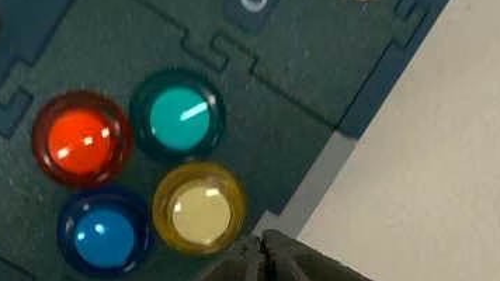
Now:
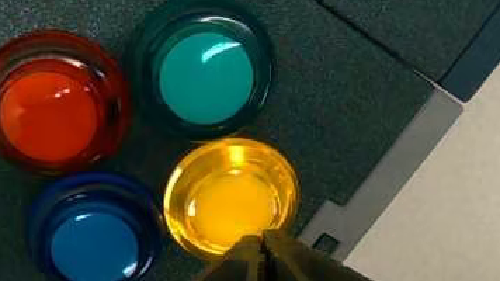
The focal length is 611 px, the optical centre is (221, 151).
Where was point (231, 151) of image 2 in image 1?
[197, 171]
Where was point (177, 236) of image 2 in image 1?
[163, 234]
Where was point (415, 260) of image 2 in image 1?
out of view
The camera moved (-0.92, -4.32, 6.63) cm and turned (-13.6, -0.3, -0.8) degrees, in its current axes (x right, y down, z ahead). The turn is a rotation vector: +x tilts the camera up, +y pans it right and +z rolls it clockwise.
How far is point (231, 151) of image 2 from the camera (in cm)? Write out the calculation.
Same point in image 1: (197, 171)
Lens distortion: small
Without the rotation = (197, 171) rotated by (13.6, 0.3, 0.8) degrees = (201, 24)
Disparity in y = 24 - 151 = -127 px
Pixels from centre = 24 - 151 = -127 px
Depth = (focal length * move down - pixels from centre * move ahead) / disparity = (611 * (-4.32) - (-127) * 6.63) / (-127) = (-2639.52 - (-842.01)) / (-127) = -1797.51 / (-127) = 14.2 cm
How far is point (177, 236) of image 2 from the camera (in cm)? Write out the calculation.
Same point in image 1: (163, 234)
Lens distortion: small
Without the rotation = (163, 234) rotated by (13.6, 0.3, 0.8) degrees = (166, 87)
Disparity in y = 87 - 236 = -149 px
Pixels from centre = 87 - 151 = -64 px
Depth = (focal length * move down - pixels from centre * move ahead) / disparity = (611 * (-4.32) - (-64) * 6.63) / (-149) = (-2639.52 - (-424.32)) / (-149) = -2215.2 / (-149) = 14.9 cm
